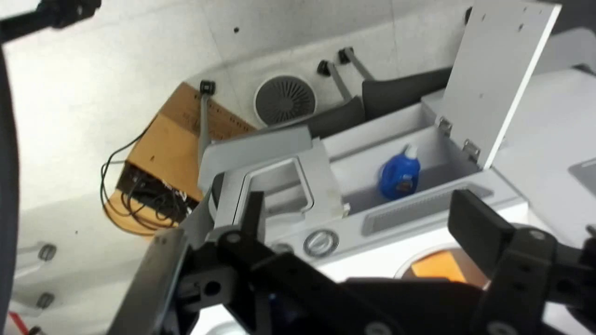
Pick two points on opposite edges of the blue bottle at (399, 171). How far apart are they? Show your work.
Physical size ≈ 7.2 cm
Endpoints: (383, 168), (418, 176)
Size in pixels = √((418 − 383)² + (176 − 168)²) = 36 px
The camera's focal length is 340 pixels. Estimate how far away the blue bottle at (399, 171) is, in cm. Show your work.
Depth = focal length × physical size ÷ size in pixels = 340 × 7.2 ÷ 36 = 68.0 cm
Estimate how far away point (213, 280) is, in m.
0.106
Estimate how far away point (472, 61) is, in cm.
56.8
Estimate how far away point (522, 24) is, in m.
0.467
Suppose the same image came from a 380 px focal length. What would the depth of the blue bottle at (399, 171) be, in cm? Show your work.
Depth = focal length × physical size ÷ size in pixels = 380 × 7.2 ÷ 36 = 76.0 cm
